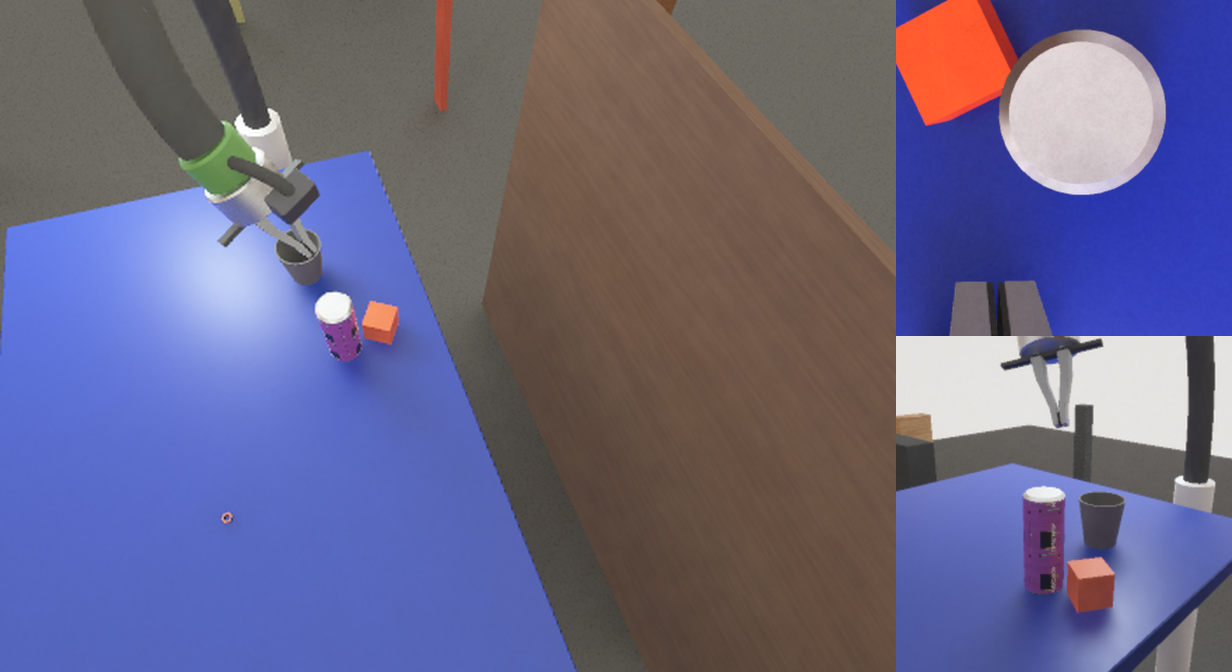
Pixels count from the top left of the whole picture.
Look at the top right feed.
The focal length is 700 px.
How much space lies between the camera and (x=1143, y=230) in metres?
0.36

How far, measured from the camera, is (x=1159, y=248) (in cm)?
36.1

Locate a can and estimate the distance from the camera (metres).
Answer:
(1082, 112), 0.222 metres

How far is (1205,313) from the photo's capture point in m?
0.36

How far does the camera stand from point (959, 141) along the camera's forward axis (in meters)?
0.36

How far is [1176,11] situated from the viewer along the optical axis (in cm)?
34.7

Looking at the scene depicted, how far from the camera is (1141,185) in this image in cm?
35.8

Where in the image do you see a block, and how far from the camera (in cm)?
[952, 56], 31.1 cm
